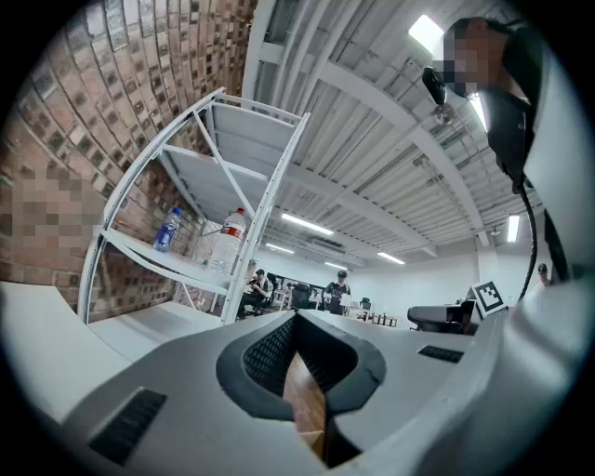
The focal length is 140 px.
Between the point at (411, 146) and the point at (174, 310), the lens is nearest to the point at (174, 310).
Between the point at (413, 279) and the point at (367, 130), the lens is nearest to the point at (367, 130).
Between the point at (310, 178) and the point at (393, 133), the lens is nearest to the point at (393, 133).
The range from the camera to the point at (184, 152) is 45 cm.
The point at (393, 133) and the point at (310, 178) are 140 cm apart.
